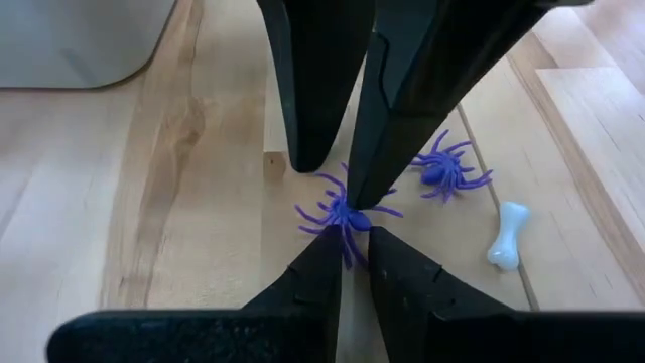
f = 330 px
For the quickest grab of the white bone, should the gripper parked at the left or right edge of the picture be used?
right
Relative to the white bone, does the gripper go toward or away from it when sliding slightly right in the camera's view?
toward
